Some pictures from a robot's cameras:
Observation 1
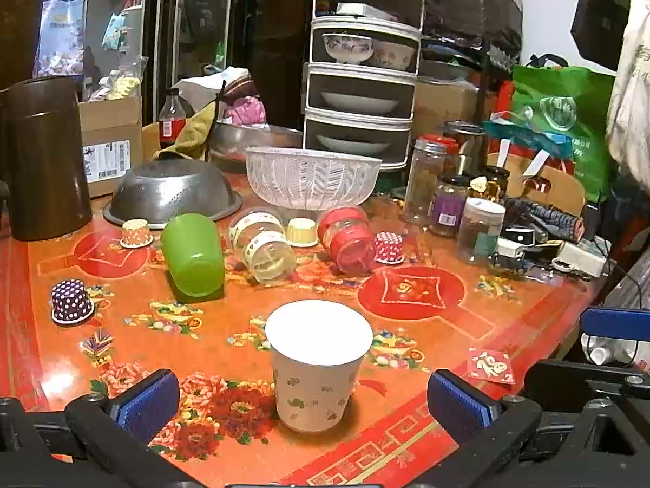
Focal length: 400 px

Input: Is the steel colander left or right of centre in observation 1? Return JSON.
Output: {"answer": "left"}
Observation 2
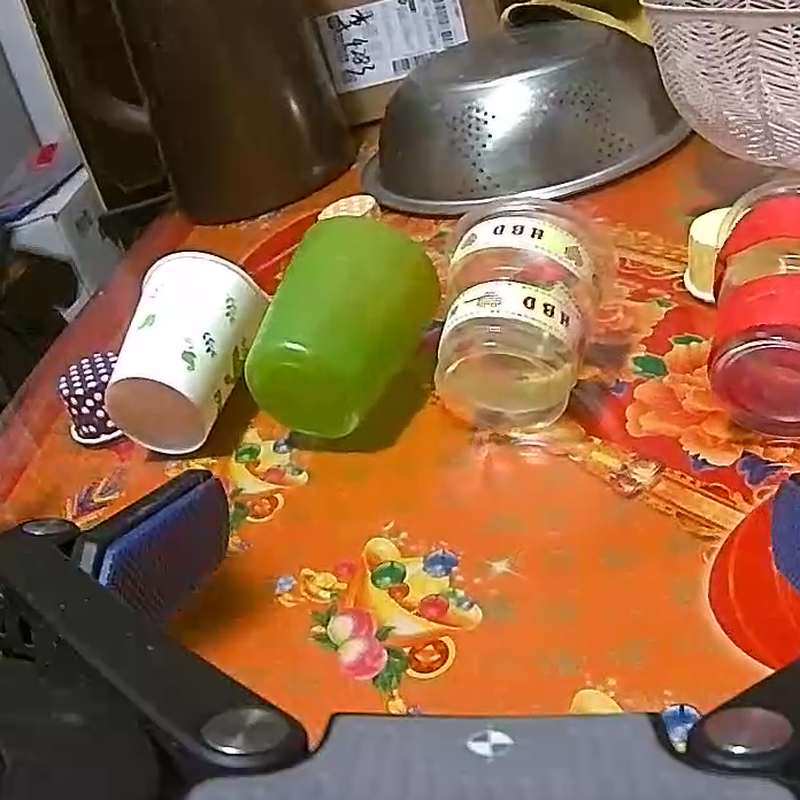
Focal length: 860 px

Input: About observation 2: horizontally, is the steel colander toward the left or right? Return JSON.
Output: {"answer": "right"}
